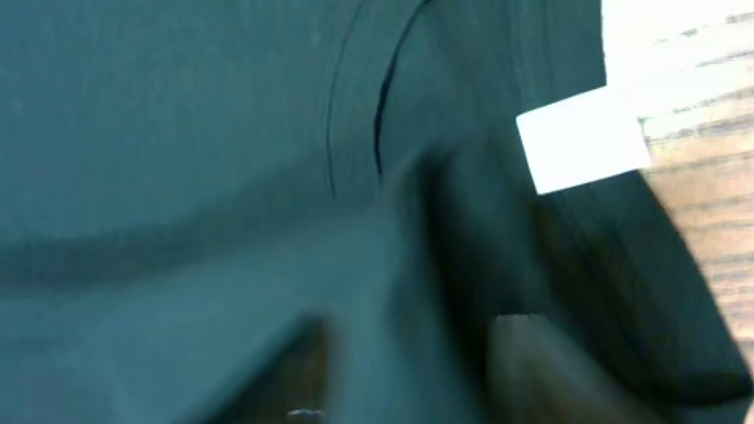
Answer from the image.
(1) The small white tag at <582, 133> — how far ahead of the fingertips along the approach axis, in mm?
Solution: 85 millimeters
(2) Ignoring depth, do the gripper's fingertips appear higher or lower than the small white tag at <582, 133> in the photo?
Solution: lower
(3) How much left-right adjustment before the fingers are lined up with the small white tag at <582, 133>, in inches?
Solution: right: 2.2 inches
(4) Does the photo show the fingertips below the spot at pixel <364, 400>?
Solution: no
